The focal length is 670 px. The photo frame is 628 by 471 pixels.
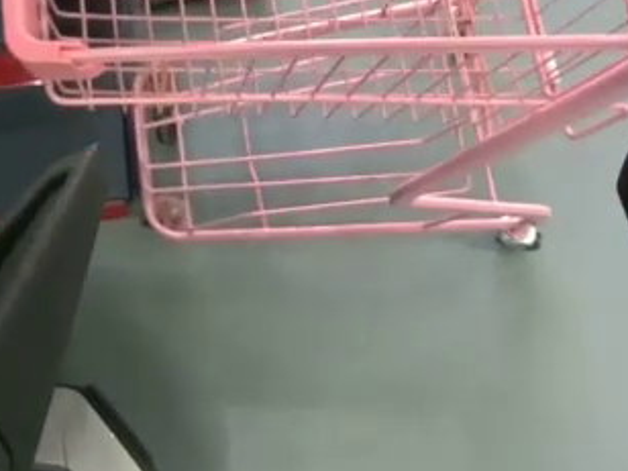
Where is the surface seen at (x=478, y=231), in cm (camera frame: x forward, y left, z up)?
(110.7, -26.9, 0.7)

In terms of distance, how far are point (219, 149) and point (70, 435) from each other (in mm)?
476

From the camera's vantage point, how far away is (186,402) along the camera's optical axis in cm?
105.5

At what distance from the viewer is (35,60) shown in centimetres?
36.7

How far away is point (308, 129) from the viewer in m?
1.10

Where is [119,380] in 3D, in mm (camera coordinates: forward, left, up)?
(1055, 301, -223)

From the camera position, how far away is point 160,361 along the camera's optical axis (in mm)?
1063

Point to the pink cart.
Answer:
[270,33]

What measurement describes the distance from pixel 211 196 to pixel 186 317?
0.20 m

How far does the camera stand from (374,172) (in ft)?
3.59

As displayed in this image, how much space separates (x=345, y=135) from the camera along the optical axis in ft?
3.61

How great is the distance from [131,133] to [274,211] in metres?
0.25

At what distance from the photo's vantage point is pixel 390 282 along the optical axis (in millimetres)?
1102

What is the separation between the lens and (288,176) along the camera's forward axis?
1084 mm

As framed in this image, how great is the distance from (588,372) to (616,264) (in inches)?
7.43
